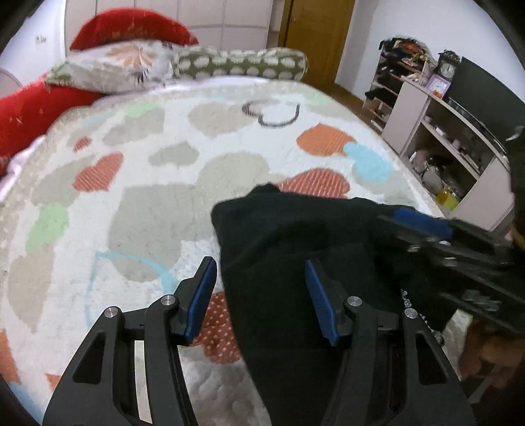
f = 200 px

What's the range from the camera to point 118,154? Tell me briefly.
Estimated at 240mm.
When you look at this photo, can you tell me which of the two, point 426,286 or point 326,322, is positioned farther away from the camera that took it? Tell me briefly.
Point 426,286, by depth.
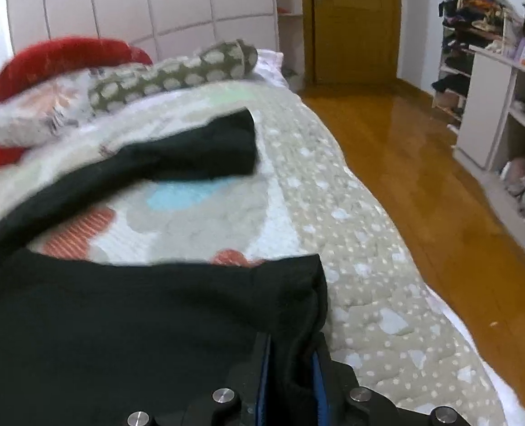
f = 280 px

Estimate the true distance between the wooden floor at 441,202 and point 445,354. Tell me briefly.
About 1147mm, straight-line.
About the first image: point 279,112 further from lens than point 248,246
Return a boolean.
true
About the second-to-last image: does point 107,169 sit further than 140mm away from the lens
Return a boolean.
true
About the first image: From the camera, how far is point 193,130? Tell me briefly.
Depth: 290mm.
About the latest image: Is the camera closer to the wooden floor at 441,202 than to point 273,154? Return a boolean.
false
